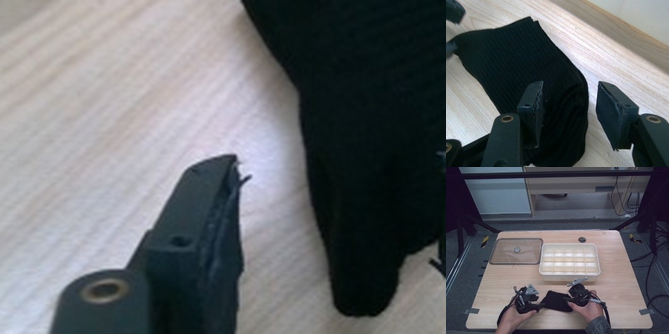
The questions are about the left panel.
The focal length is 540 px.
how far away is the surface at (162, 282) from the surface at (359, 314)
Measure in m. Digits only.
0.068
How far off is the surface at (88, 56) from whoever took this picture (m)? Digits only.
0.153
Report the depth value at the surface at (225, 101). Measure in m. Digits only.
0.148
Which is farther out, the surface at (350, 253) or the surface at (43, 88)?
surface at (43, 88)
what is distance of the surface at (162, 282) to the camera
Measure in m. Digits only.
0.075
